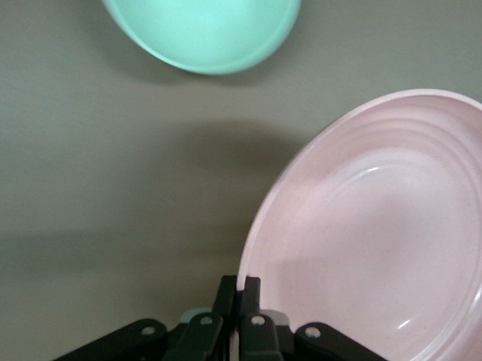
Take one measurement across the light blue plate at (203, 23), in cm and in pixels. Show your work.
Actual size ≈ 12.4 cm
Opposite edges: (118, 24), (293, 24)
Size in the image = 293 - 118 = 175 px
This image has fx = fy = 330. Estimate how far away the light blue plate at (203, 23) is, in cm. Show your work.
Distance from the camera = focal length * actual size / size in the image = 330 * 12.4 / 175 = 23.4 cm
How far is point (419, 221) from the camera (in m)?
0.19
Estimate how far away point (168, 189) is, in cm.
28.5
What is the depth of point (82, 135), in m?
0.26
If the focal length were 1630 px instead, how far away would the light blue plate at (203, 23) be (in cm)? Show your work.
Distance from the camera = focal length * actual size / size in the image = 1630 * 12.4 / 175 = 115.5 cm
